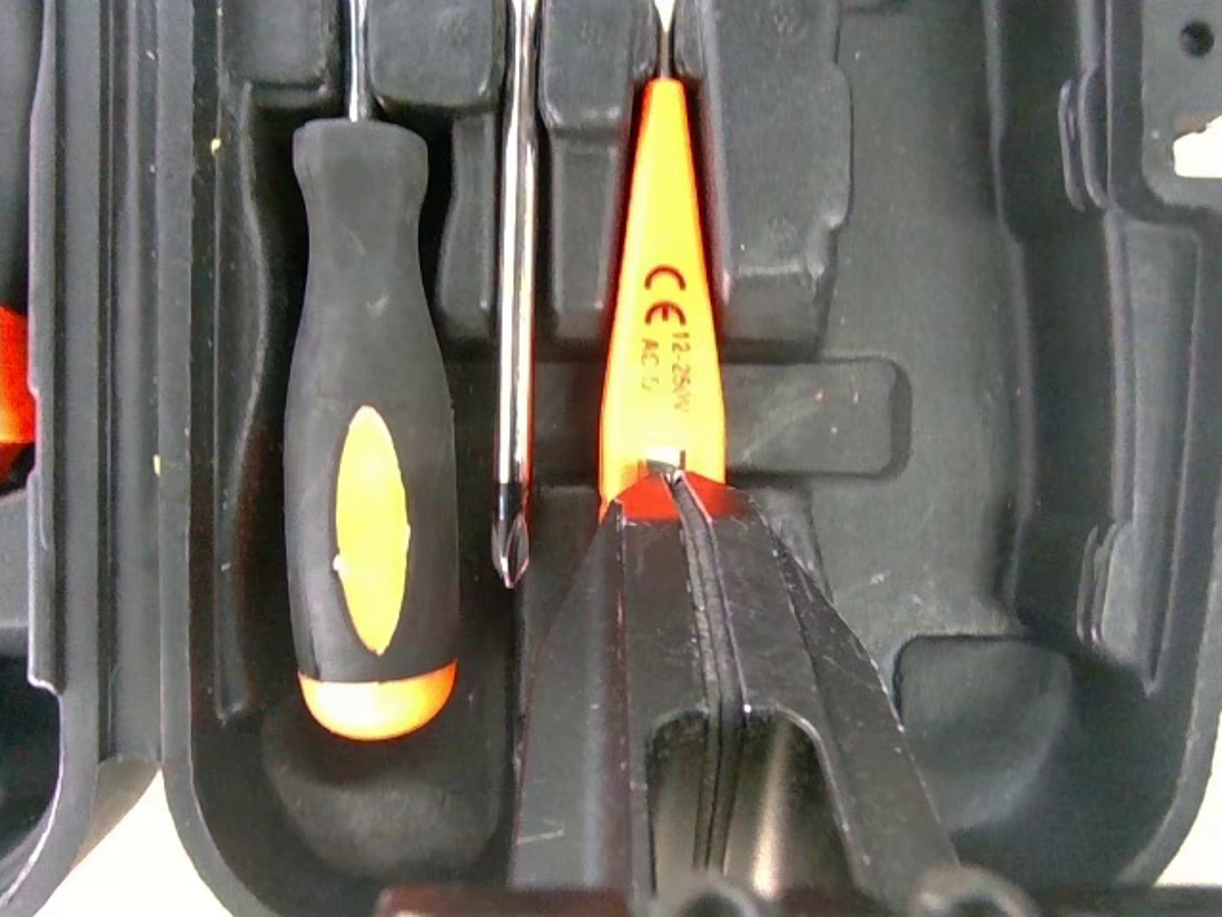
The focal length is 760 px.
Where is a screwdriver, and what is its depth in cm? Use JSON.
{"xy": [371, 497], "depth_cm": 9.6}
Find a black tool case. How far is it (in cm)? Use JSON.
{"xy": [965, 256], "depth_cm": 11.8}
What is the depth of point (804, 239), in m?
0.102
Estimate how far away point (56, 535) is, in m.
0.092
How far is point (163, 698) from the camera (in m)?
0.094
